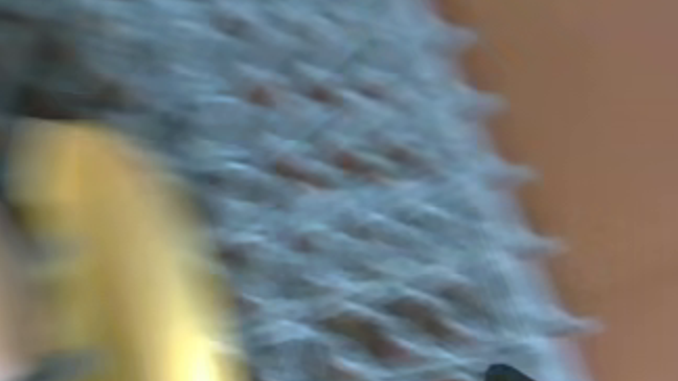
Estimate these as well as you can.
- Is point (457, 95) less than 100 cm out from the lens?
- yep
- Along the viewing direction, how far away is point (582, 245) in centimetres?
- 60.8 cm
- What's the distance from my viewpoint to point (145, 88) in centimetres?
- 41.9 cm
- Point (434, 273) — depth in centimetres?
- 51.4 cm
